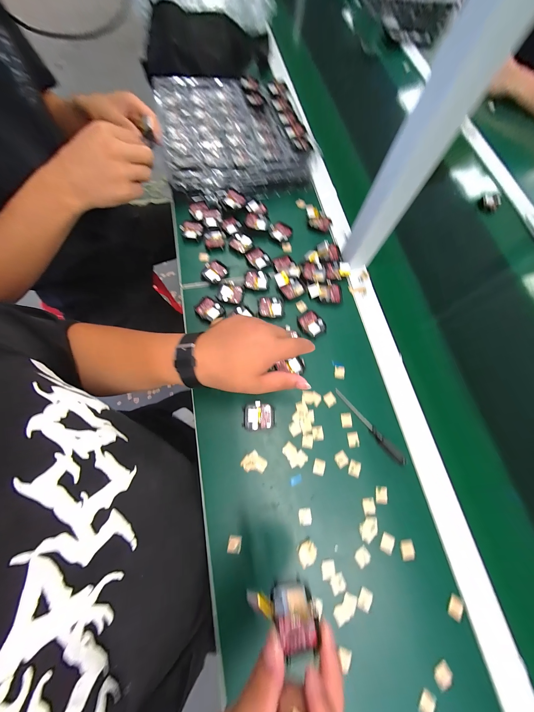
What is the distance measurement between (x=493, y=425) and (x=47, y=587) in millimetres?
1167

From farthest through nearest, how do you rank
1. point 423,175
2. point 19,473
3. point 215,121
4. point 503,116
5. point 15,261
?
point 503,116 > point 215,121 > point 15,261 > point 423,175 > point 19,473

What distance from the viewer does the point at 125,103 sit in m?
0.400

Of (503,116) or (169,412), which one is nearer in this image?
(169,412)

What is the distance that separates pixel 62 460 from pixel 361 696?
0.516 metres

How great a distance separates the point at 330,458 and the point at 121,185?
481 millimetres

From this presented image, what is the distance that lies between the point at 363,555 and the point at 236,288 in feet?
1.397

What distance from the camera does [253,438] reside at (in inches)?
13.45

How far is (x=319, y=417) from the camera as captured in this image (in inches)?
13.96

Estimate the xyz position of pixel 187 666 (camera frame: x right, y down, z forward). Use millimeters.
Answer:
(-104, 406, 309)

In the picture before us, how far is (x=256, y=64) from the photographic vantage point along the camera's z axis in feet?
1.927

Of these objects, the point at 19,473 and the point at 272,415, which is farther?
the point at 272,415

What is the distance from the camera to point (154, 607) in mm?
237

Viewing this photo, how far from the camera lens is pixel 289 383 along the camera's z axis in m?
0.285

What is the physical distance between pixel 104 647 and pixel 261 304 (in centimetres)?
40.3

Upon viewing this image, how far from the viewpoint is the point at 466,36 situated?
0.199 m

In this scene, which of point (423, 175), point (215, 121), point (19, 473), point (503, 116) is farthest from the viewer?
point (503, 116)

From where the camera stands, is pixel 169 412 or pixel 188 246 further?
pixel 169 412

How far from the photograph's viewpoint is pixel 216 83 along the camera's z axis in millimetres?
497

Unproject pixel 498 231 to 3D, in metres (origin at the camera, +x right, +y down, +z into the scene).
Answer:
(0.542, -0.291, 0.553)

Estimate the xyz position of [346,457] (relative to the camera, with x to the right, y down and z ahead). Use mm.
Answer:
(113, 145, 338)

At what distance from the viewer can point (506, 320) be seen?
0.661m

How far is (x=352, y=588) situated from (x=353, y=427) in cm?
19.1
